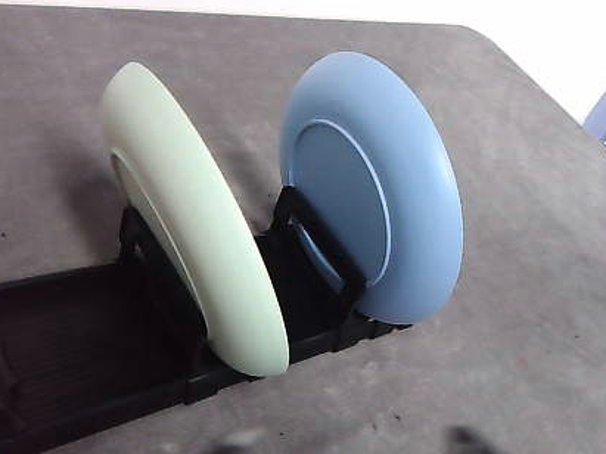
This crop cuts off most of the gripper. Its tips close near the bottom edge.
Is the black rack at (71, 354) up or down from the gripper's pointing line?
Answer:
Down
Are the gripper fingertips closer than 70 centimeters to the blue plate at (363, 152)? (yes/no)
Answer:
Yes
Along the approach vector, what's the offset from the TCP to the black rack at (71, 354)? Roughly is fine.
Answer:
Approx. 28 centimeters
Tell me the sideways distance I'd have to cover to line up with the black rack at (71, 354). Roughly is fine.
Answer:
Left by 18 centimeters
